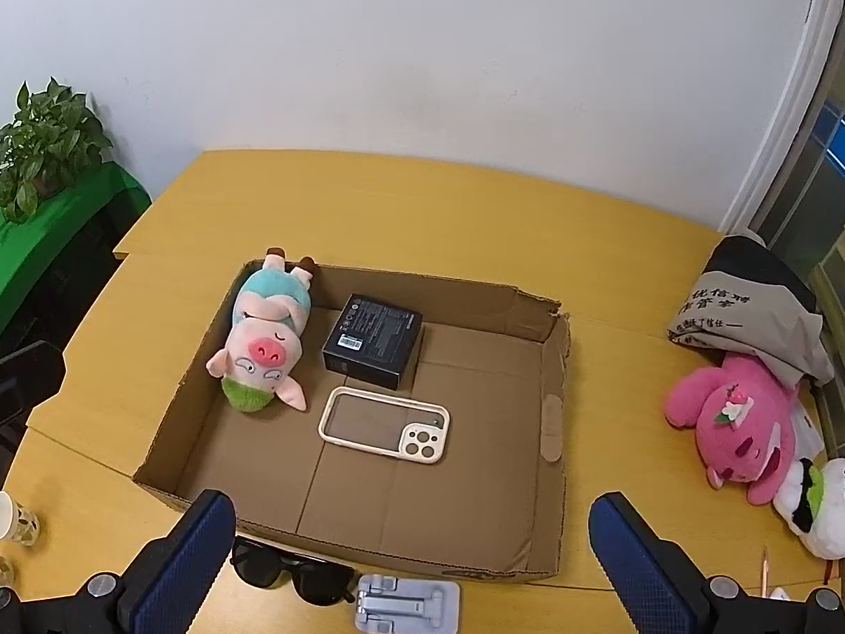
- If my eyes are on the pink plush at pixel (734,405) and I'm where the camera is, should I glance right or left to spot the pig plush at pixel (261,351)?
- Left.
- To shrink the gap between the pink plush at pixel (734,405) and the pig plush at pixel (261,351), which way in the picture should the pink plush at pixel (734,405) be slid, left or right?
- Left.
